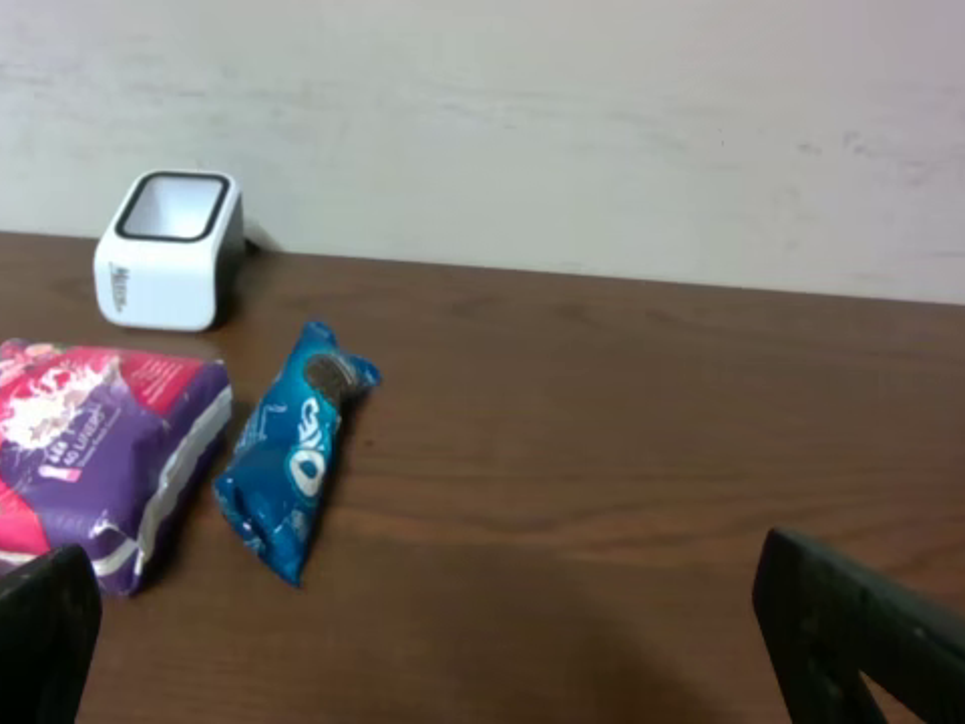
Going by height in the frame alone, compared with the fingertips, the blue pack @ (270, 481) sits higher.
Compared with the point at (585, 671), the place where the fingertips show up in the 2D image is higher.
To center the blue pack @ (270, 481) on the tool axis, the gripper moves 68 mm left and 106 mm down.
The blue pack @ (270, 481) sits 219 mm from the gripper's fingertips.
